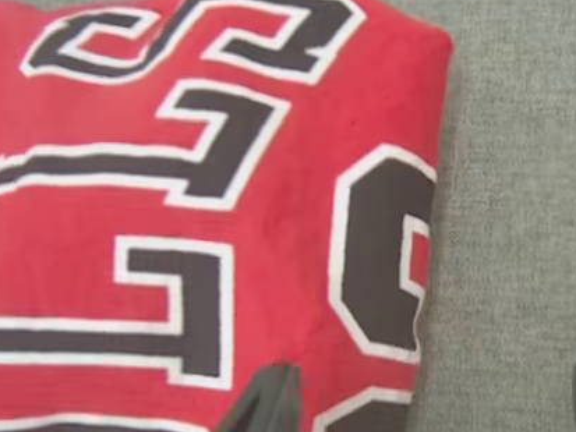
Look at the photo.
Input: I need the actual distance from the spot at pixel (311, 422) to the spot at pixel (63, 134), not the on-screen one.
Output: approx. 3 inches
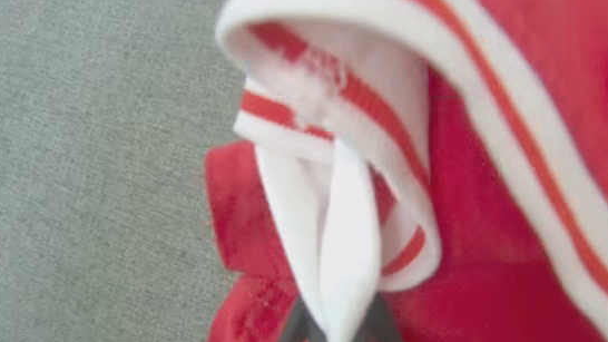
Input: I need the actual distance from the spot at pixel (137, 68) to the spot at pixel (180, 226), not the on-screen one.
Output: approx. 3 inches
